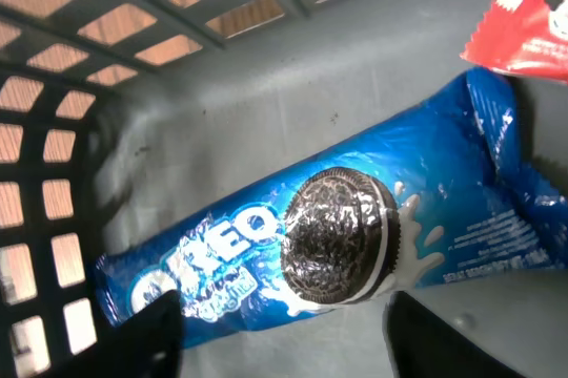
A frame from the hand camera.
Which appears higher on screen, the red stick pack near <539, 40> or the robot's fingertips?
The red stick pack near <539, 40> is higher in the image.
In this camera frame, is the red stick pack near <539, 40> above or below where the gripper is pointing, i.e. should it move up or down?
I'd say up.
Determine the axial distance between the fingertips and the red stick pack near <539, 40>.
0.033 metres more.
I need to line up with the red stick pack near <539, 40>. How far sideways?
Roughly 0.073 metres to the right for the red stick pack near <539, 40>.
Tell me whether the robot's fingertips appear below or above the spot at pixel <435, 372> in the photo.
In the photo, the robot's fingertips are above the spot at pixel <435, 372>.
